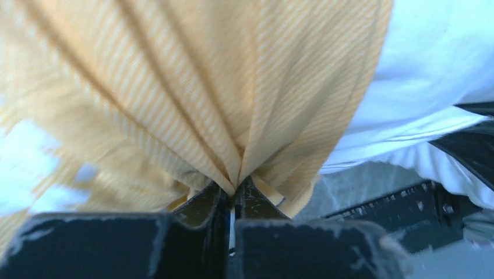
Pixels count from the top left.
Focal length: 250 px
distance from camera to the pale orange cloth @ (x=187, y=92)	9 centimetres
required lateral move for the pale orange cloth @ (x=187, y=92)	left
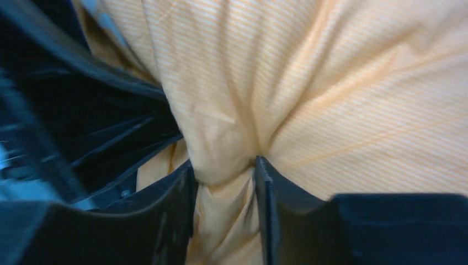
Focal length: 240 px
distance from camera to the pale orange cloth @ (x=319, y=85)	12 centimetres
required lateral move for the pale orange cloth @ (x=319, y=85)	right
